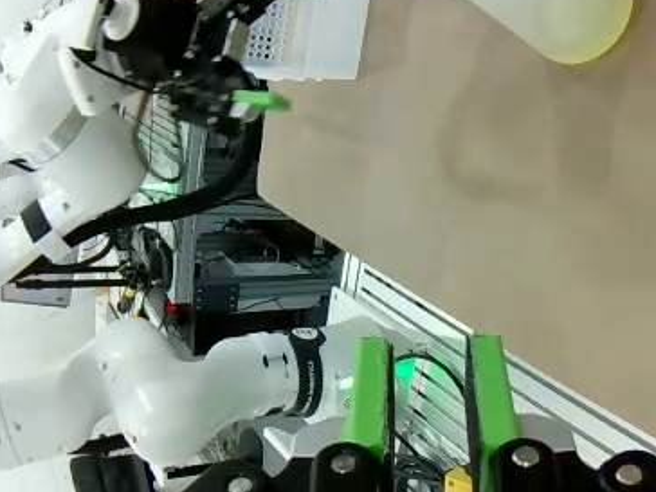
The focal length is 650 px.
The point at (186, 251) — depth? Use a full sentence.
The point at (186, 251) is at a depth of 1846 mm.
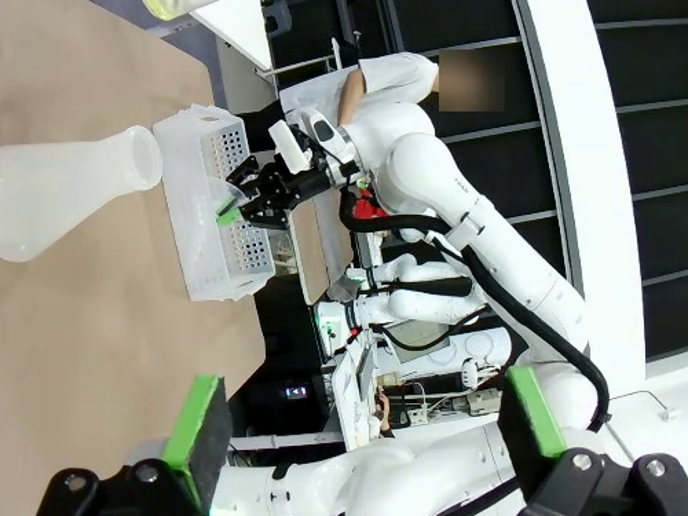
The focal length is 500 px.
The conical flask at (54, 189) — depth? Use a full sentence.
The conical flask at (54, 189) is at a depth of 353 mm.
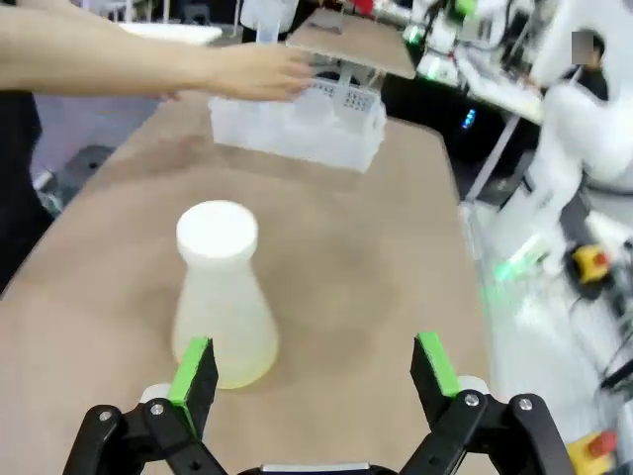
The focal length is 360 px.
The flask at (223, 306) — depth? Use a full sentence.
The flask at (223, 306) is at a depth of 246 mm.
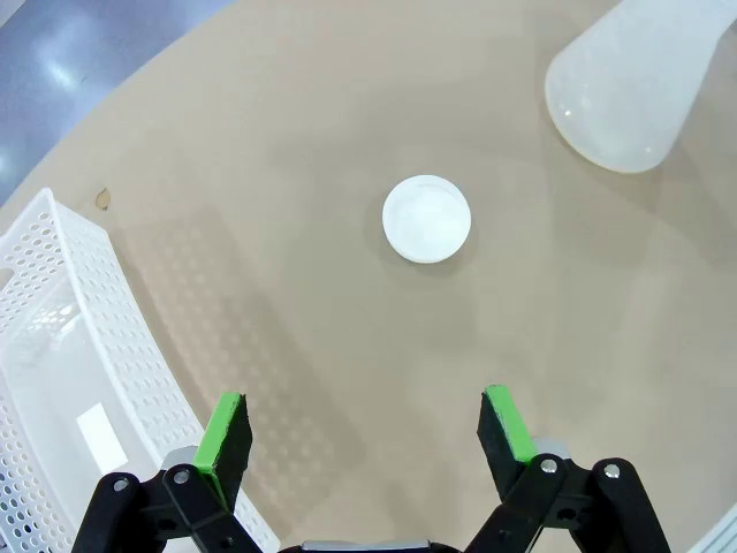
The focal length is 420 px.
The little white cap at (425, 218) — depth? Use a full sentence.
The little white cap at (425, 218) is at a depth of 248 mm.
